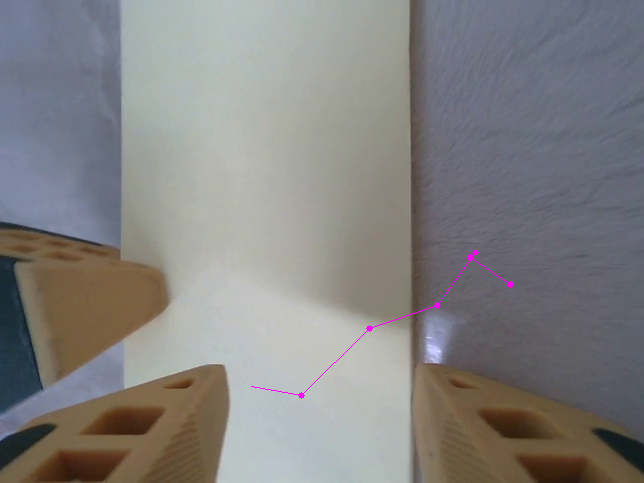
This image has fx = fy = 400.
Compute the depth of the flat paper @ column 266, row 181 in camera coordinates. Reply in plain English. The camera sees the flat paper @ column 266, row 181 at a depth of 11.5 cm.
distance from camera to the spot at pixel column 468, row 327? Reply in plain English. In camera coordinates, the spot at pixel column 468, row 327 has a depth of 9.0 cm.
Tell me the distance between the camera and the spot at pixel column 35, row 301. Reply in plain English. Relative to the camera, the spot at pixel column 35, row 301 sits at a depth of 10.5 cm.
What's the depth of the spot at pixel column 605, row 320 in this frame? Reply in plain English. The photo places the spot at pixel column 605, row 320 at a depth of 7.2 cm.
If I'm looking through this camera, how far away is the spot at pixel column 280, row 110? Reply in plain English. The spot at pixel column 280, row 110 sits 10.7 cm from the camera.
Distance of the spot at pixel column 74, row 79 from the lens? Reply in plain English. From the viewpoint of this photo, the spot at pixel column 74, row 79 is 18.9 cm away.
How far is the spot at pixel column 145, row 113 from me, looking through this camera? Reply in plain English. Measured from the camera, the spot at pixel column 145, row 113 is 13.8 cm away.
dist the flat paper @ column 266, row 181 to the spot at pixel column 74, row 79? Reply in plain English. The Euclidean distance from the flat paper @ column 266, row 181 to the spot at pixel column 74, row 79 measures 14.0 cm.
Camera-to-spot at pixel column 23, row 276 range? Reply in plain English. Looking through the camera, the spot at pixel column 23, row 276 is about 10.4 cm away.
